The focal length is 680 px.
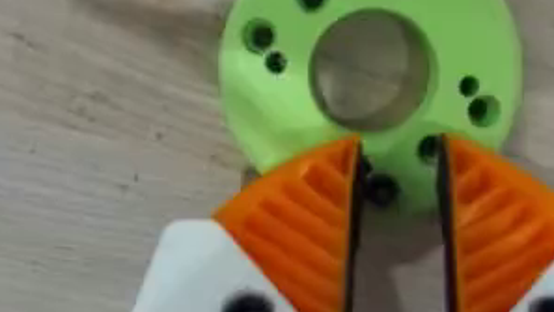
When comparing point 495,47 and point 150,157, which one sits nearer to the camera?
point 495,47

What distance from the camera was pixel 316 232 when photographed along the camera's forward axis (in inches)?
6.49

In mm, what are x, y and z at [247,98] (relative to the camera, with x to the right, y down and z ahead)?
(-8, -17, 202)

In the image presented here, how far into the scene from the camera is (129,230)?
22.7 centimetres

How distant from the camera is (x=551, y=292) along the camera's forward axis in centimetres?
13.7

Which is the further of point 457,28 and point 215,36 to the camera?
point 215,36

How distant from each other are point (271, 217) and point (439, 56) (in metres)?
0.069

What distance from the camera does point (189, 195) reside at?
0.224 metres

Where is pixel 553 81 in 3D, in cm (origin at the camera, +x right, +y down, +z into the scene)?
(8.9, -2.4, 21.1)

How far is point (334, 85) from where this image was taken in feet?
0.708

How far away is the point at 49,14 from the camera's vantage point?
0.219 meters

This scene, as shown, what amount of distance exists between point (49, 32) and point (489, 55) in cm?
13.3

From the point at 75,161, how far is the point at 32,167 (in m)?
0.013

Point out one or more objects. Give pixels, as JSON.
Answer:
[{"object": "green ring", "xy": [368, 47]}]

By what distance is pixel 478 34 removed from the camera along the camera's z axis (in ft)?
0.626

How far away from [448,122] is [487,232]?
0.051 m

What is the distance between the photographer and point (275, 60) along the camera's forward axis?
20.1cm
